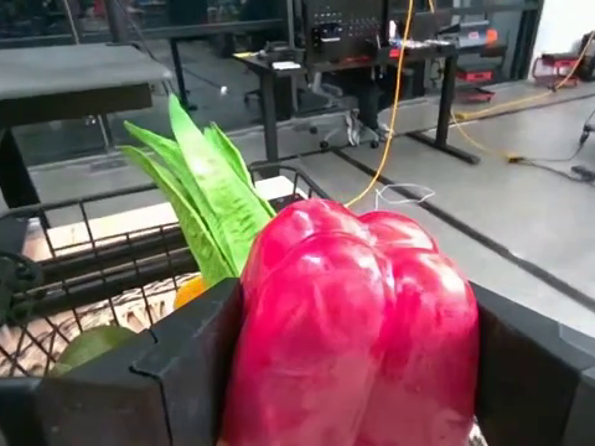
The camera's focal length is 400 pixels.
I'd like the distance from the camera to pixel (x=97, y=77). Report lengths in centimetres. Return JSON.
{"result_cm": 70.2}
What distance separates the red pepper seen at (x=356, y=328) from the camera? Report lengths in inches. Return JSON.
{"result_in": 2.9}
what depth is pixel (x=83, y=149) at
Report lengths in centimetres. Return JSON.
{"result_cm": 317.0}
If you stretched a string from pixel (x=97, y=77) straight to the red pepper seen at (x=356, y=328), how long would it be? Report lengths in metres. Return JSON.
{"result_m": 0.773}
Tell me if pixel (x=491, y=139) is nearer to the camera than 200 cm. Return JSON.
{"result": false}
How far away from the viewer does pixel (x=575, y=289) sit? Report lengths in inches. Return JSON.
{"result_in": 64.8}
